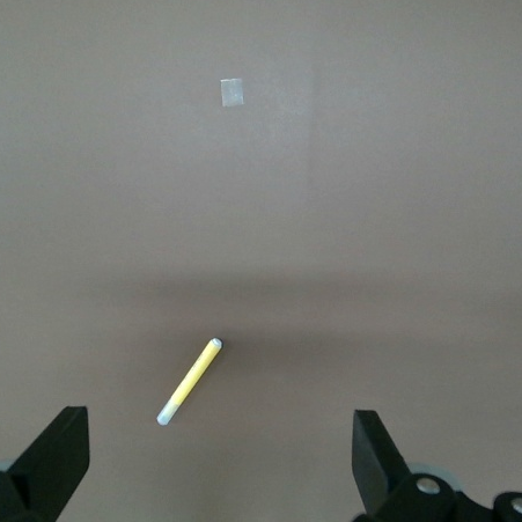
The straight-line distance between the gripper tips and the yellow pen near [189, 380] is 41 centimetres.
